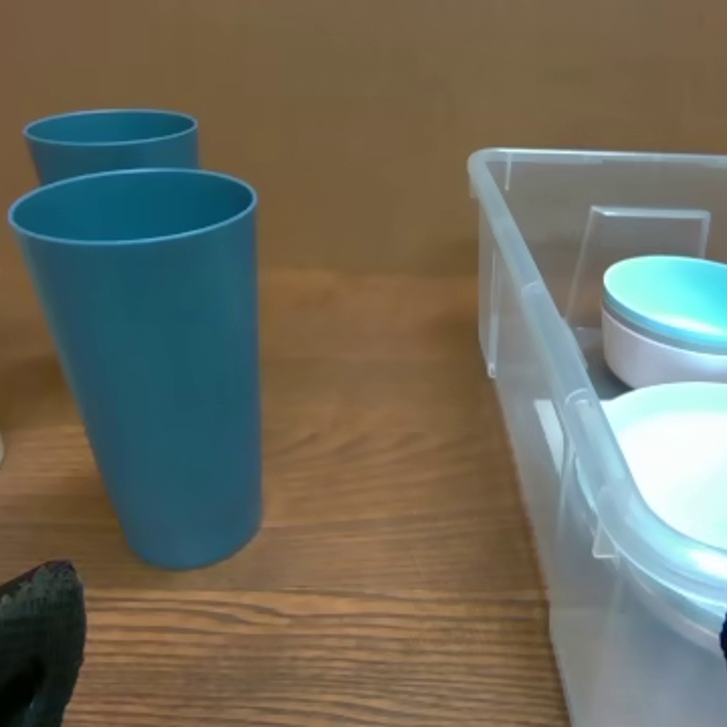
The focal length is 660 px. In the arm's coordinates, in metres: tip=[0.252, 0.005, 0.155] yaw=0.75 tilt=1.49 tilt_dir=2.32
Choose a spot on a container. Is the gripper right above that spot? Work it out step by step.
Container: at (649, 166)
Where the gripper would land: below the picture
Offset right in the picture ≈ 0.158 m
Offset up in the picture ≈ 0.375 m
Picture right, in the arm's axes = (cos(yaw), sin(yaw)) = (cos(0.75), sin(0.75)) = (0.732, 0.682)
Picture up, in the arm's axes = (-sin(yaw), cos(yaw)) = (-0.682, 0.732)
Move = offset right × picture right + offset up × picture up = 0.158 × (0.732, 0.682) + 0.375 × (-0.682, 0.732) = (-0.140, 0.382) m
Goal = tip + move = (0.252, 0.005) + (-0.140, 0.382) = (0.112, 0.387) m
Distance to move = √((-0.140)² + 0.382²) = 0.407 m
Lined up (within 0.02 m)? 0.407 ≥ 0.02, so no
